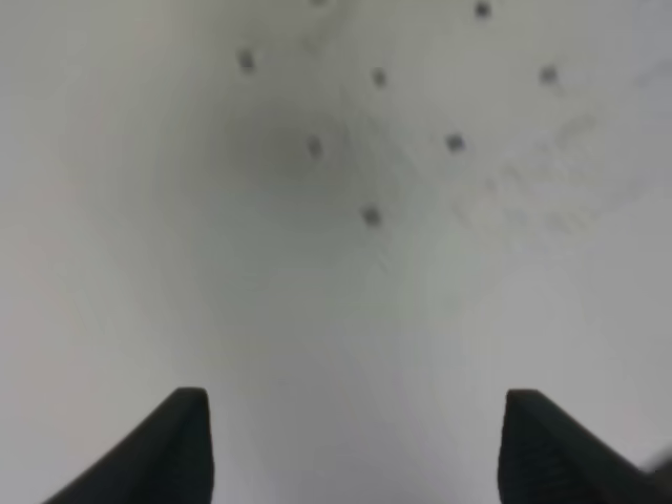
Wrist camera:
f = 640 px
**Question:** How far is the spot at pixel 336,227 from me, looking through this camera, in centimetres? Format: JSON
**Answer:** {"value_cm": 42.0}

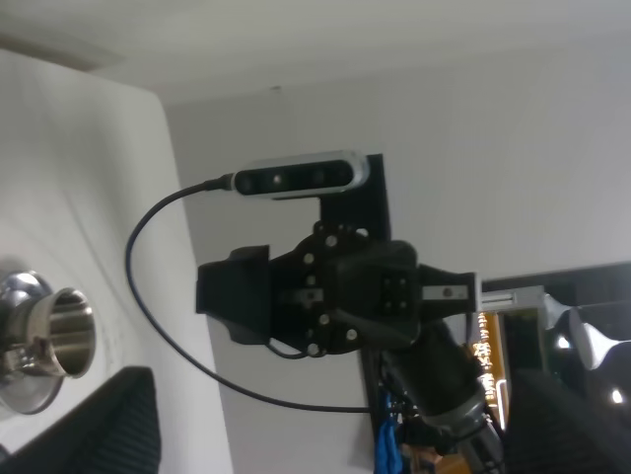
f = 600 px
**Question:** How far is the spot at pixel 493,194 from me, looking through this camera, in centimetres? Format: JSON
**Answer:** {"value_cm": 92.1}

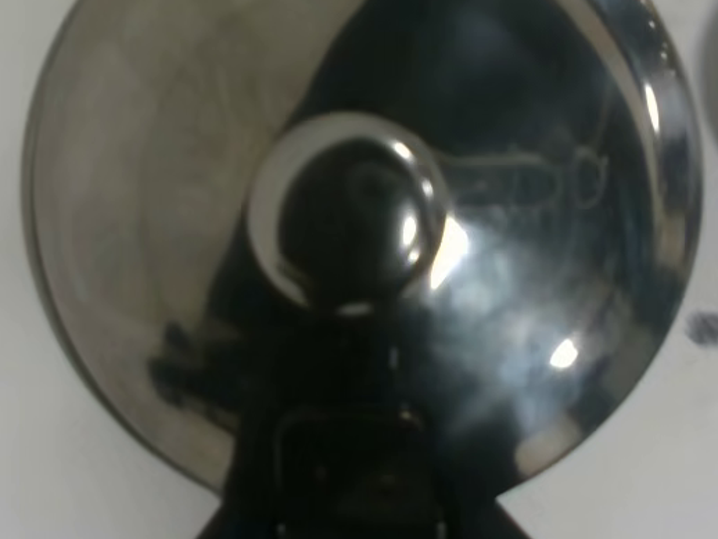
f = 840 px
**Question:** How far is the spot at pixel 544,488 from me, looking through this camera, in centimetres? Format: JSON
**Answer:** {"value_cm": 25.0}

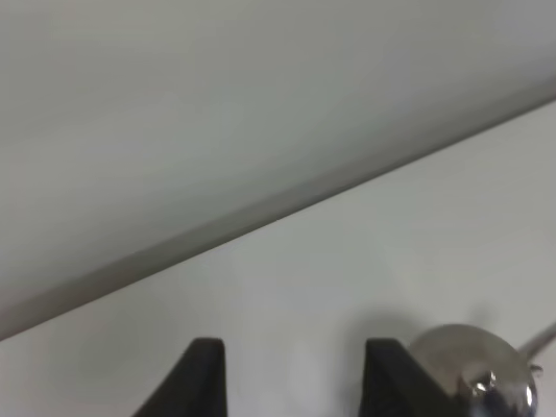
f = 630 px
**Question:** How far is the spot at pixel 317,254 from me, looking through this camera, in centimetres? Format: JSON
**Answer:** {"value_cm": 47.7}

